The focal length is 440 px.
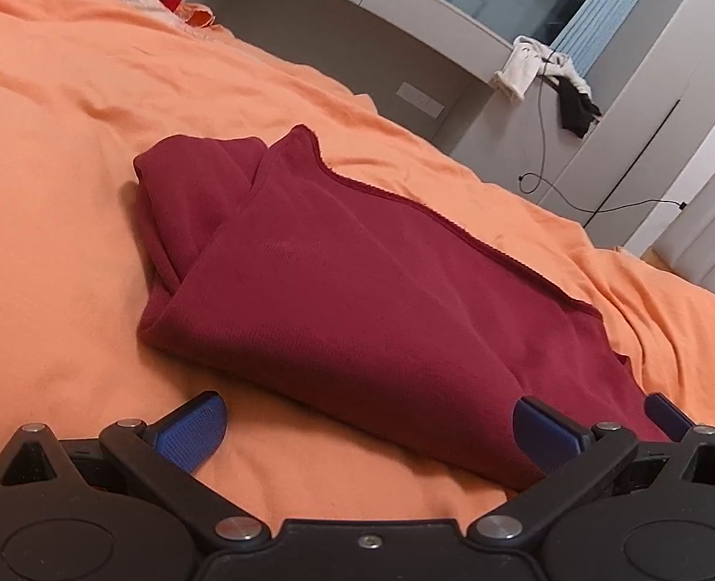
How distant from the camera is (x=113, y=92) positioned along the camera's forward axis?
0.269 m

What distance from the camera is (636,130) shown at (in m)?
1.652

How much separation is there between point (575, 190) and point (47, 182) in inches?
80.72

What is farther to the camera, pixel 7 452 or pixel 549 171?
pixel 549 171

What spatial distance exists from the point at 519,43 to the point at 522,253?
1.565 metres

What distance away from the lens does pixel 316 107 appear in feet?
1.850

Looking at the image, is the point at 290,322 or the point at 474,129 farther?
the point at 474,129

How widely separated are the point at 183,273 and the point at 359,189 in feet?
0.730

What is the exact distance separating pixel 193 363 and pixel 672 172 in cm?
230.4

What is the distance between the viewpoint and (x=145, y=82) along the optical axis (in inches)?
14.03

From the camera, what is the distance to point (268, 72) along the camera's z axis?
1.738 ft

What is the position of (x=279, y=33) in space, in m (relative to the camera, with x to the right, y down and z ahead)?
(-0.421, -1.347, 2.041)

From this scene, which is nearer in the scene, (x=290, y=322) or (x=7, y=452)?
(x=7, y=452)

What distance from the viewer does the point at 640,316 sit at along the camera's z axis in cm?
56.0

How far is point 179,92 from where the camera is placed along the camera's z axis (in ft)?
1.278

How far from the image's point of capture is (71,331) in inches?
4.73

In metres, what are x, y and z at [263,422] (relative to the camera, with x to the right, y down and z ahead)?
(-0.033, 0.046, 0.150)

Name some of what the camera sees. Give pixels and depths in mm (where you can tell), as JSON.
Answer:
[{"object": "dark red garment", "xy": [365, 293]}, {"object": "orange duvet", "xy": [9, 216], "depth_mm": 124}]
